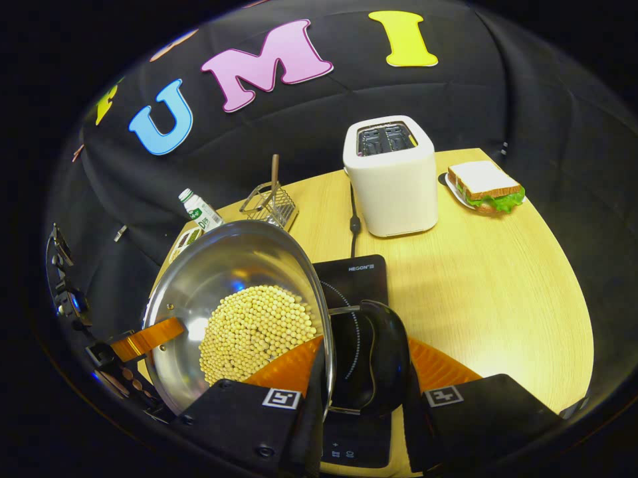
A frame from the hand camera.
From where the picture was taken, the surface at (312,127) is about 58.1 cm away.
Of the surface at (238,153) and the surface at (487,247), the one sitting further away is the surface at (238,153).
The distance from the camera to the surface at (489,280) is 21.9 cm.
